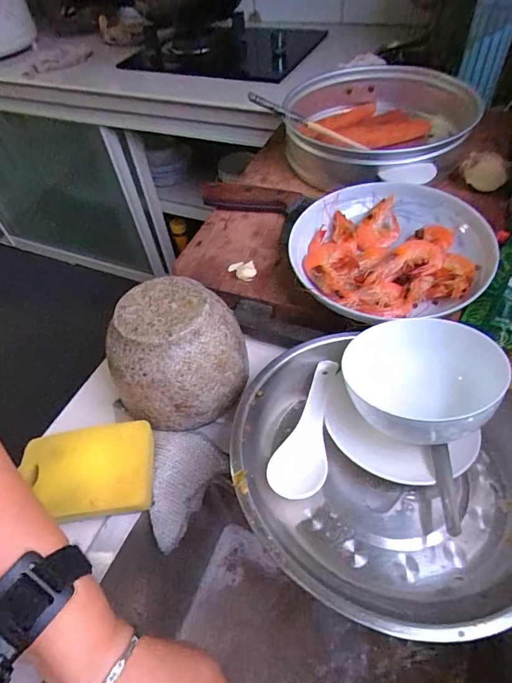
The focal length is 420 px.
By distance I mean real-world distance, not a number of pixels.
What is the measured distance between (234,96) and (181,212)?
0.552 meters

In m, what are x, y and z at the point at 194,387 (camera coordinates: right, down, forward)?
(-0.050, 0.038, 0.339)

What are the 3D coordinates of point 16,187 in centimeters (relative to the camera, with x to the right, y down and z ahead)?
(-97.8, -62.7, 169.6)

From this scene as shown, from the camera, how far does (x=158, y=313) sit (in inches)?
13.39

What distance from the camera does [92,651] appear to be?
8.95 inches

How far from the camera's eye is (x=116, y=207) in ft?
4.904

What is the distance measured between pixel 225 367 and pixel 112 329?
97mm

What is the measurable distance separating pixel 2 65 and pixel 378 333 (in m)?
1.497

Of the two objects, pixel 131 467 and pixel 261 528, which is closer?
pixel 261 528

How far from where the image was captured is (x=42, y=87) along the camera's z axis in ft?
3.694

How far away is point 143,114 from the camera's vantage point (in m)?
0.981

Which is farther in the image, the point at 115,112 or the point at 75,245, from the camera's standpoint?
the point at 75,245

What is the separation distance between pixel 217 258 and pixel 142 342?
0.194m

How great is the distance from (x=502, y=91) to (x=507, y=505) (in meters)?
0.641

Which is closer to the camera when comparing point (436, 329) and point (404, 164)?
point (436, 329)

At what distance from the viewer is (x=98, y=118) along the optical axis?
1.083m

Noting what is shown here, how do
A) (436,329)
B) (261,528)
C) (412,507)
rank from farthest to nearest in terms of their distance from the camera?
(436,329), (412,507), (261,528)

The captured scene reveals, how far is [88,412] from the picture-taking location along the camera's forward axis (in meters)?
0.413

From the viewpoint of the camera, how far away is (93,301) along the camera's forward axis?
1768mm

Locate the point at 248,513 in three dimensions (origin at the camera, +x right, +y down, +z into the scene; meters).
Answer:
(-0.005, 0.111, 0.267)

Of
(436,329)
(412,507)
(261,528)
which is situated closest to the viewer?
(261,528)

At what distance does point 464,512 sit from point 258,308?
0.846 feet

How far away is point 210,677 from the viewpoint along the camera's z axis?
10.06 inches
